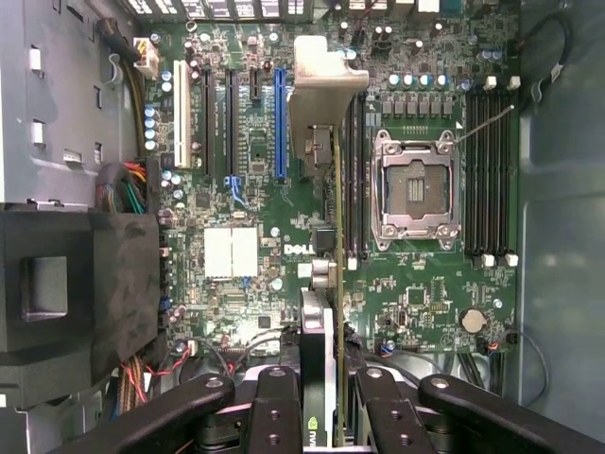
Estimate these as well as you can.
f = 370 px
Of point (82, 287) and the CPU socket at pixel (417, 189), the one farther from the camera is the CPU socket at pixel (417, 189).
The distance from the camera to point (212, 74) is 12 inches.
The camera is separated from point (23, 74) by 7 inches.
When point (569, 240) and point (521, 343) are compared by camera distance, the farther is point (521, 343).
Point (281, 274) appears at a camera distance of 13 inches.
